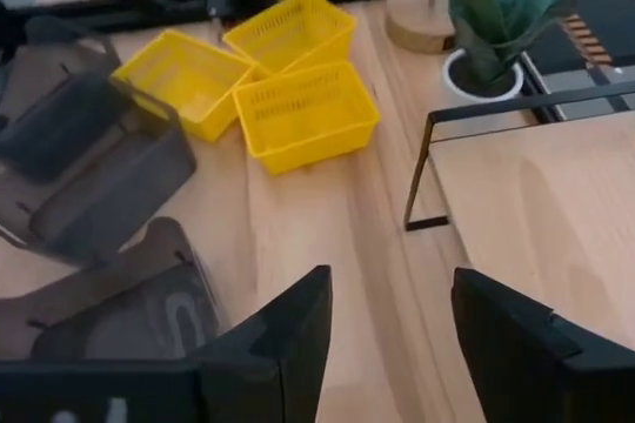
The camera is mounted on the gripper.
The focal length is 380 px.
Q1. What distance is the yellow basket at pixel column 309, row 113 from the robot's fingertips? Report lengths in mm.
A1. 446 mm.

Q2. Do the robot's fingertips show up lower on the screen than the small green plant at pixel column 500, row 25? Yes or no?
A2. Yes.

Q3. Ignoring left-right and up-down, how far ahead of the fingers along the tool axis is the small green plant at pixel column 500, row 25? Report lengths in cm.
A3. 29.9 cm.

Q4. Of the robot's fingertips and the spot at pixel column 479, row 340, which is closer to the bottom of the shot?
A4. The spot at pixel column 479, row 340.

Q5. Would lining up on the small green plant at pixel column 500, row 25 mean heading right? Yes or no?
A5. Yes.

